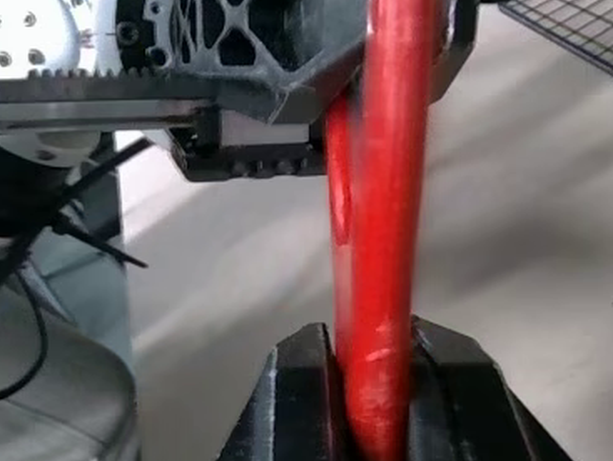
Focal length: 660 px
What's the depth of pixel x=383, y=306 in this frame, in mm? 64 millimeters
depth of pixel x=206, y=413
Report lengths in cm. 24.9 centimeters
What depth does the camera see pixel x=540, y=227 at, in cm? 23.0 centimeters
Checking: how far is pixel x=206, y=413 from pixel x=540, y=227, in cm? 14.0 centimeters
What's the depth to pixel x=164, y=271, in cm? 33.2 centimeters
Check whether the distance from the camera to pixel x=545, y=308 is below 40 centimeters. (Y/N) Y
